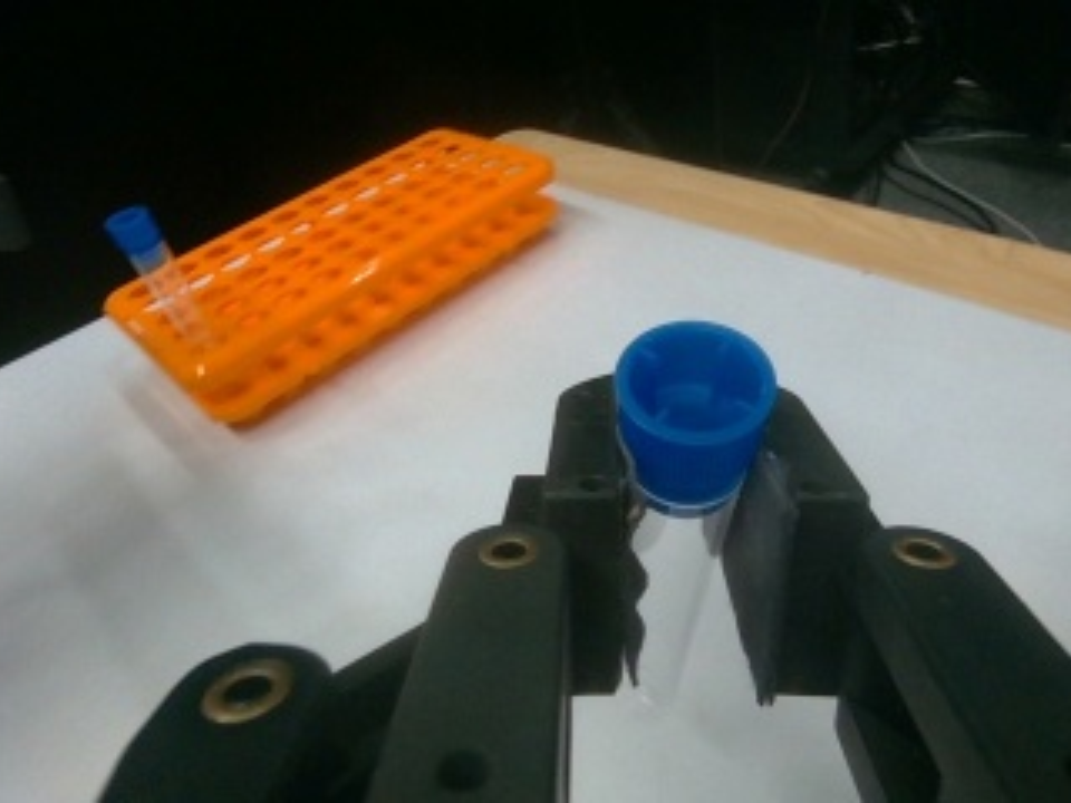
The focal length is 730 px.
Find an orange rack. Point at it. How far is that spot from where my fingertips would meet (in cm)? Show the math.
Where the fingertips would meet: pixel (658, 443), depth ~ 11.2 cm
Orange rack: pixel (343, 262), depth ~ 38.8 cm
Ahead = object depth - fingertip depth = 38.8 - 11.2 = 27.6 cm
Right of the fingertips ~ -14.7 cm
Down from the fingertips ~ -8.0 cm
Straight-line distance = sqrt(ahead**2 + right**2 + down**2) = sqrt(27.6**2 + (-14.7)**2 + (-8.0)**2) = 32.3 cm
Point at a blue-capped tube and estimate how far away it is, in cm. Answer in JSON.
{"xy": [691, 486], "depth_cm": 8.6}
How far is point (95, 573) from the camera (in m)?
0.313
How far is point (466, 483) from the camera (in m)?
0.318
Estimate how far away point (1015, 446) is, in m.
0.285
